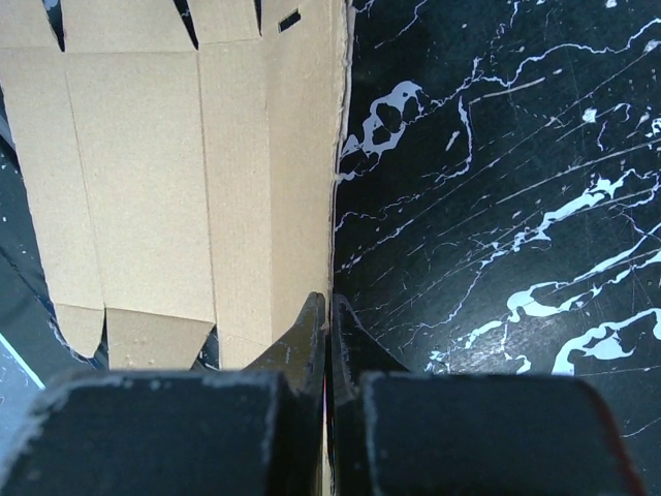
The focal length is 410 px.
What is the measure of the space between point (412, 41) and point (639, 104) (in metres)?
0.112

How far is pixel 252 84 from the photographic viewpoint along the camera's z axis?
0.746ft

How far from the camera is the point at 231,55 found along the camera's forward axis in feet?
0.739

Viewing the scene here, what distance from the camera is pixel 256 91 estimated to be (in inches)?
8.97

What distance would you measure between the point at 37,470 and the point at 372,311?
0.734ft

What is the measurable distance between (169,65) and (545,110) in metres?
0.208

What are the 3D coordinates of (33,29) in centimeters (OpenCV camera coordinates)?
(-18.7, -13.8, 24.9)

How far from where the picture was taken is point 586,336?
0.220 metres

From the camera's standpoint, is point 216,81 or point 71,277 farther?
point 71,277

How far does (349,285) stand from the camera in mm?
247

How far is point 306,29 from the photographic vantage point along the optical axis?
213 mm

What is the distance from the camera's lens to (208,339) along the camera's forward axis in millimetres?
280

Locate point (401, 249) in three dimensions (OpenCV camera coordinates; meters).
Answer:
(0.038, -0.002, 0.233)

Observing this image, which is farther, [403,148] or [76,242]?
[76,242]

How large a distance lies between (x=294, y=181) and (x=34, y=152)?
18.9 cm

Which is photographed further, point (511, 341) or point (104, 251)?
point (104, 251)

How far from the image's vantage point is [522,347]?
0.231 meters

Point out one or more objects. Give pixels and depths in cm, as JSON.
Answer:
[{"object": "sheet", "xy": [155, 186], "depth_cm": 25.8}]
